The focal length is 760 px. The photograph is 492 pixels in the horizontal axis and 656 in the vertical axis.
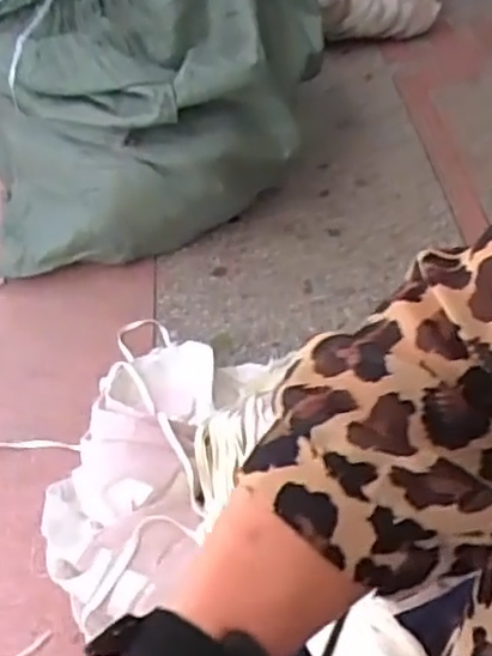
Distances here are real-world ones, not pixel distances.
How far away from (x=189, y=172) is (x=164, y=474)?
1.589 ft

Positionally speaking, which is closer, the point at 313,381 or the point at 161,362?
the point at 313,381

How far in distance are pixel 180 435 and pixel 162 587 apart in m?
0.180

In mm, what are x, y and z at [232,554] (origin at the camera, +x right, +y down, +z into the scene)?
(-5, 78, 264)

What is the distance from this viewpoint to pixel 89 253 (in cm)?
122.8

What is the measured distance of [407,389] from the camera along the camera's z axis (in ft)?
0.892

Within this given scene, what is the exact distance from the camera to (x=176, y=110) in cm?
103.4

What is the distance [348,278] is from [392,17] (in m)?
0.928

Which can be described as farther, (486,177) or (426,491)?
(486,177)

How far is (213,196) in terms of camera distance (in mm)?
1165

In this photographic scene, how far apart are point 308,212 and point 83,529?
0.748 metres

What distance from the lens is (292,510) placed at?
26.7 cm

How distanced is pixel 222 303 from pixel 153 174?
0.243m

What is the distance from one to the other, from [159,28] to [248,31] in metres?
0.135

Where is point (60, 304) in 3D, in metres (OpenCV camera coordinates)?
(-0.296, -0.037, 1.204)

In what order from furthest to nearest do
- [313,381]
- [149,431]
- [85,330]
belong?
[85,330]
[149,431]
[313,381]

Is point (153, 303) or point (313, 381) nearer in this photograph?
point (313, 381)

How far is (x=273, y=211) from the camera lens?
1399mm

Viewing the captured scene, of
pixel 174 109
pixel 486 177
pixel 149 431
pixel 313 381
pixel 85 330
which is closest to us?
pixel 313 381

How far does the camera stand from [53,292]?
4.005 feet

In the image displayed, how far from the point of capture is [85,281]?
1245mm

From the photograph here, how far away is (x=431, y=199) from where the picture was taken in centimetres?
146.2

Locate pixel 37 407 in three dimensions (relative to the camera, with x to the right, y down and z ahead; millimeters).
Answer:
(-297, 113, 1077)
